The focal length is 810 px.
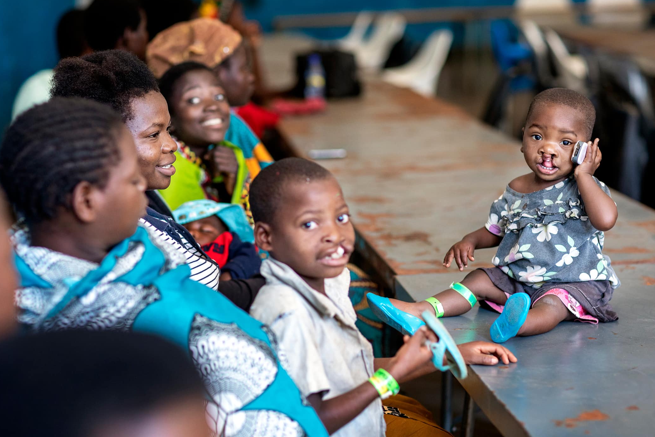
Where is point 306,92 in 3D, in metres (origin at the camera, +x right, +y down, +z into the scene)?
(-0.12, -0.75, 4.76)

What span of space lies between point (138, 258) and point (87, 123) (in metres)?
0.20

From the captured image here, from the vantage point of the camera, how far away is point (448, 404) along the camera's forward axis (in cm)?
233

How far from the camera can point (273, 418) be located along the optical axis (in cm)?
117

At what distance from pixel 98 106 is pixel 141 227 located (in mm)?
193

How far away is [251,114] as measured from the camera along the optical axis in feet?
13.3

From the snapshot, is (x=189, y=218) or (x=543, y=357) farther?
(x=189, y=218)

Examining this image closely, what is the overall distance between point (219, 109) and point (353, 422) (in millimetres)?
1273

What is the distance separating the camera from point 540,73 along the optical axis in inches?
260

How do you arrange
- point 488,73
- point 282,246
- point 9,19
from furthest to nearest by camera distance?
point 488,73, point 9,19, point 282,246

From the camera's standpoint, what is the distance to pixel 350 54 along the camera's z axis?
496cm

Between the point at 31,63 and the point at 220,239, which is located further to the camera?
the point at 31,63

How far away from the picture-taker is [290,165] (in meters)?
1.48

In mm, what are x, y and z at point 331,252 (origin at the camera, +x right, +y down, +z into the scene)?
(8, 61, 1445)

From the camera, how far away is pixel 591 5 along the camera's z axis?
34.0 ft

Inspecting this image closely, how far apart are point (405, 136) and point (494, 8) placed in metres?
7.97

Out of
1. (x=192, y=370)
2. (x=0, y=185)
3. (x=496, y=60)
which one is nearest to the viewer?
(x=192, y=370)

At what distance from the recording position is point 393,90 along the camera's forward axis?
17.5 ft

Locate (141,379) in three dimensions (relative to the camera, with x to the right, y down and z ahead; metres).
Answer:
(-0.16, 0.14, 0.71)

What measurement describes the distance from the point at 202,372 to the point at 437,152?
250 cm

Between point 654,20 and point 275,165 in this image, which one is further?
point 654,20

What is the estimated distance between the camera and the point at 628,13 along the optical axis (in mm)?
10256

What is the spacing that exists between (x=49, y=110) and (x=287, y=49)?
6970mm
